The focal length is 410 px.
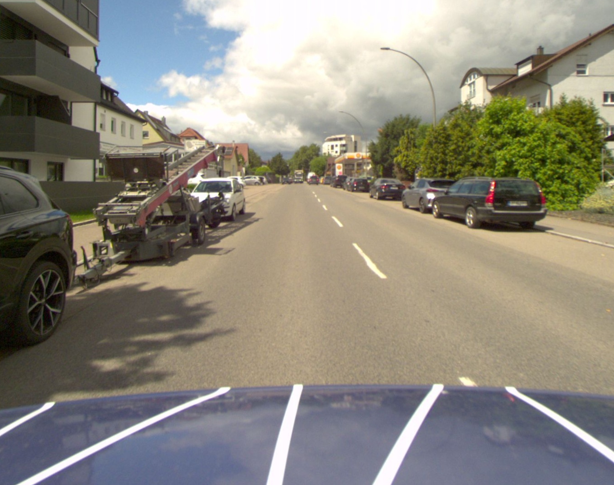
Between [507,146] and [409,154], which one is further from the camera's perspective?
[409,154]

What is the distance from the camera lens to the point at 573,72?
32.2 m

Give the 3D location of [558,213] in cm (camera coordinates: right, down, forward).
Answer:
(919, -114, 1533)

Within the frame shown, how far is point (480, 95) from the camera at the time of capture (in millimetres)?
39645

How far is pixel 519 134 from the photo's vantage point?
654 inches

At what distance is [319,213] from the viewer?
1758cm

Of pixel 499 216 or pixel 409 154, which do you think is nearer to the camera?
pixel 499 216

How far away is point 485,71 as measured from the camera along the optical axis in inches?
1522

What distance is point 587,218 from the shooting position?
13741 mm

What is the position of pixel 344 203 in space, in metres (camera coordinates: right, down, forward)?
(2.13, -2.33, 23.38)

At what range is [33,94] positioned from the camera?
16508 mm

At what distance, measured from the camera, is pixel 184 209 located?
937cm

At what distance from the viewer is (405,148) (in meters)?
36.0

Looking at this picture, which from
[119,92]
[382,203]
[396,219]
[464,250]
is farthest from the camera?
[119,92]

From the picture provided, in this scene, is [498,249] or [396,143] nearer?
[498,249]

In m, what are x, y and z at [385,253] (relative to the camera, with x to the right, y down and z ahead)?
(1.62, 0.18, 8.75)

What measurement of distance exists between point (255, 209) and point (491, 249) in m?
12.5

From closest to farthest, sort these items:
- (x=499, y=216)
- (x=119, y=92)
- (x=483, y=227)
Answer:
(x=499, y=216), (x=483, y=227), (x=119, y=92)

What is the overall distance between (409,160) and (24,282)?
34.2 metres

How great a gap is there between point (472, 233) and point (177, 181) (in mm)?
8165

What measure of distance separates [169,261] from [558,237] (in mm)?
9580

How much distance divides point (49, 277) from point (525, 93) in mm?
41094

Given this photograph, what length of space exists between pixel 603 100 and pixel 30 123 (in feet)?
129
